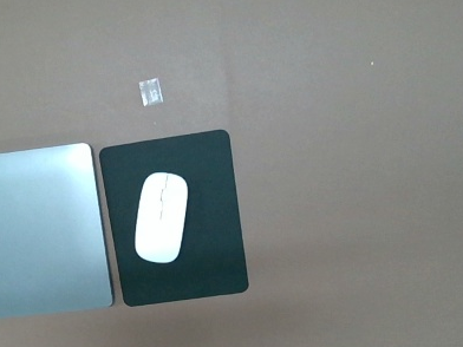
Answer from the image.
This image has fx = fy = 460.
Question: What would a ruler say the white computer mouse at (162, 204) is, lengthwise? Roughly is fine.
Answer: 11 cm.

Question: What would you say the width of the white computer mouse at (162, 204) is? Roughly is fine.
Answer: 6 cm.

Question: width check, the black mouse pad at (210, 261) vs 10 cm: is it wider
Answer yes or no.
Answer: Yes.

